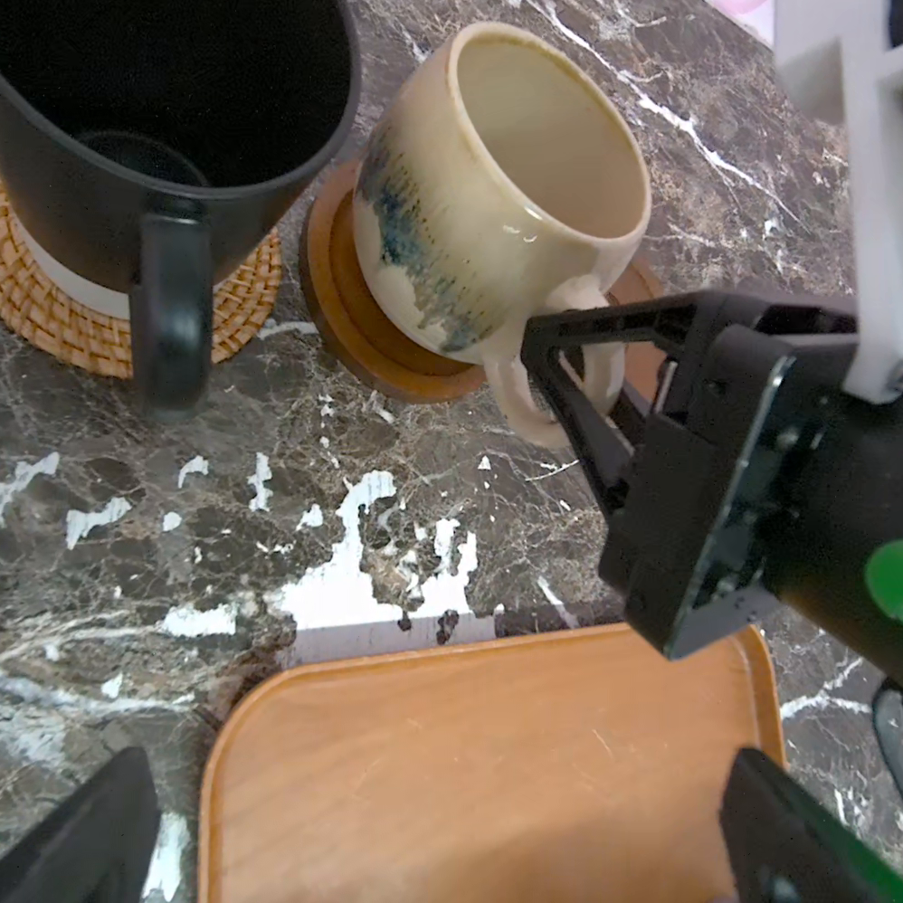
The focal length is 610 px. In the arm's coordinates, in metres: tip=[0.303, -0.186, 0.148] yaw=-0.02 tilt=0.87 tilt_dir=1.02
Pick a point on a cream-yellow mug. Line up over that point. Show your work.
Cream-yellow mug: pixel (501, 189)
Spot straight below the gripper: (216, 687)
Gap right in the picture ≈ 0.045 m
Gap up in the picture ≈ 0.135 m
Picture right, in the arm's axes = (cos(yaw), sin(yaw)) = (cos(-0.02), sin(-0.02)) = (1.000, -0.020)
Picture up, in the arm's axes = (-sin(yaw), cos(yaw)) = (0.020, 1.000)
Move = gap right × picture right + gap up × picture up = 0.045 × (1.000, -0.020) + 0.135 × (0.020, 1.000) = (0.048, 0.134) m
Target = tip + move = (0.303, -0.186) + (0.048, 0.134) = (0.351, -0.052) m
Length of the move = √(0.048² + 0.134²) = 0.142 m
Lined up before the move (within 0.02 m)? 0.142 ≥ 0.02, so no
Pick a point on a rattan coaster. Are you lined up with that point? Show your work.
Rattan coaster: pixel (37, 309)
Spot straight below the gripper: (216, 687)
Gap right in the picture ≈ -0.067 m
Gap up in the picture ≈ 0.114 m
Picture right, in the arm's axes = (cos(yaw), sin(yaw)) = (cos(-0.02), sin(-0.02)) = (1.000, -0.020)
Picture up, in the arm's axes = (-sin(yaw), cos(yaw)) = (0.020, 1.000)
Move = gap right × picture right + gap up × picture up = -0.067 × (1.000, -0.020) + 0.114 × (0.020, 1.000) = (-0.065, 0.115) m
Target = tip + move = (0.303, -0.186) + (-0.065, 0.115) = (0.238, -0.071) m
Length of the move = √((-0.065)² + 0.115²) = 0.132 m
Lined up (within 0.02 m)? 0.132 ≥ 0.02, so no
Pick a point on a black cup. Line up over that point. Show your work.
Black cup: pixel (152, 23)
Spot straight below the gripper: (216, 687)
Gap right in the picture ≈ -0.048 m
Gap up in the picture ≈ 0.178 m
Picture right, in the arm's axes = (cos(yaw), sin(yaw)) = (cos(-0.02), sin(-0.02)) = (1.000, -0.020)
Picture up, in the arm's axes = (-sin(yaw), cos(yaw)) = (0.020, 1.000)
Move = gap right × picture right + gap up × picture up = -0.048 × (1.000, -0.020) + 0.178 × (0.020, 1.000) = (-0.044, 0.179) m
Target = tip + move = (0.303, -0.186) + (-0.044, 0.179) = (0.259, -0.007) m
Length of the move = √((-0.044)² + 0.179²) = 0.184 m
Lined up before the move (within 0.02 m)? 0.184 ≥ 0.02, so no
